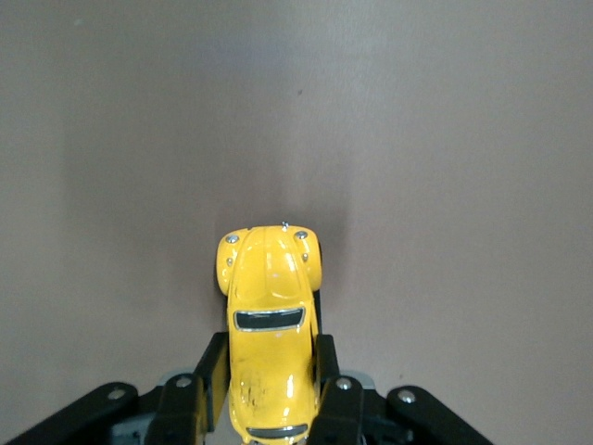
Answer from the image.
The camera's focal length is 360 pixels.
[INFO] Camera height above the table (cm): 18.0
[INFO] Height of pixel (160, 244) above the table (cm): 0.0
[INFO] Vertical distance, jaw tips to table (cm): 1.7
